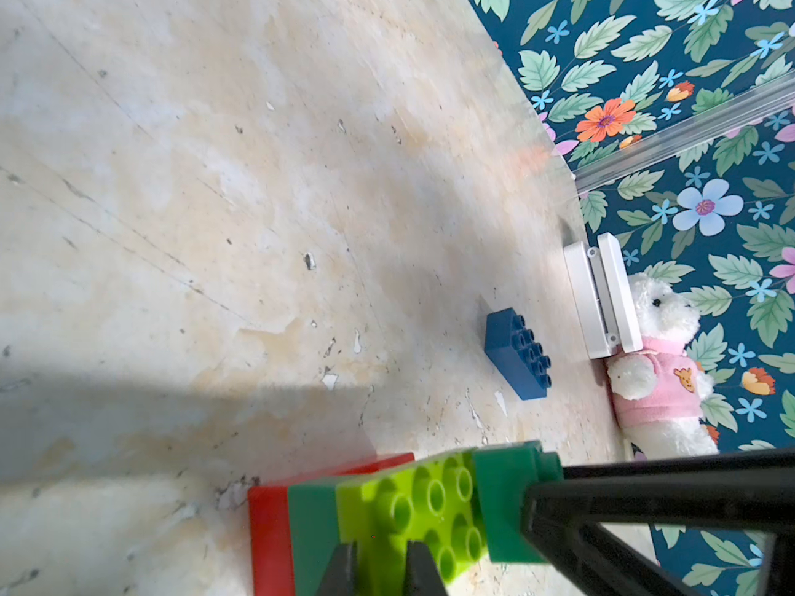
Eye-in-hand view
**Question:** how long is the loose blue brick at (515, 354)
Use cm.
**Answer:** It measures roughly 6.8 centimetres.

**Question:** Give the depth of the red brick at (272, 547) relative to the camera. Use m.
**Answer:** Looks like 0.108 metres.

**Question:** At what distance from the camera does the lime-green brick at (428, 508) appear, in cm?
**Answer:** 9.7 centimetres, roughly.

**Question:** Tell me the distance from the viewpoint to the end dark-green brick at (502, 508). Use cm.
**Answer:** 11.7 centimetres from the camera.

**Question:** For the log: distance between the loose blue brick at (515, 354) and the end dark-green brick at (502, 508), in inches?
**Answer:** That's roughly 5.9 inches.

